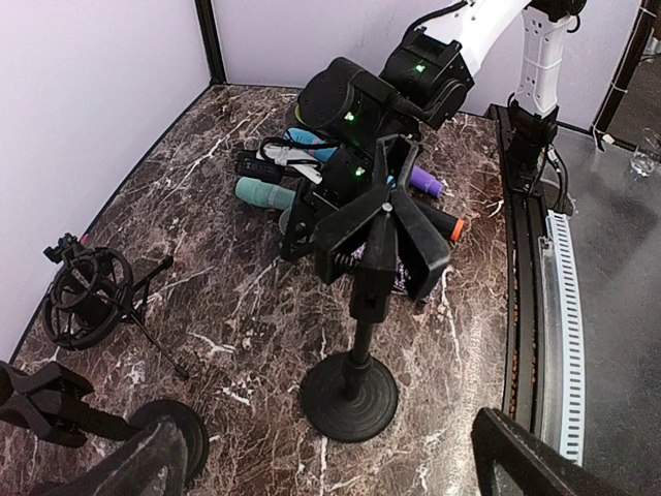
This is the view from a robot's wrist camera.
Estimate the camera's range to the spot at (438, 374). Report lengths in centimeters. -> 39.6 cm, roughly.
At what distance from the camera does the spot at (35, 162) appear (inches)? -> Roughly 17.1 in.
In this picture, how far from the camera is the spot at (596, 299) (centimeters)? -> About 43.3 cm from the camera.
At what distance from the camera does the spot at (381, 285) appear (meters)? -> That's 0.131 m.
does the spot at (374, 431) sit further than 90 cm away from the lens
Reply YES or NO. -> NO
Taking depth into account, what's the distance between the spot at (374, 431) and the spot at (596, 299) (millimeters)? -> Roughly 396 mm.
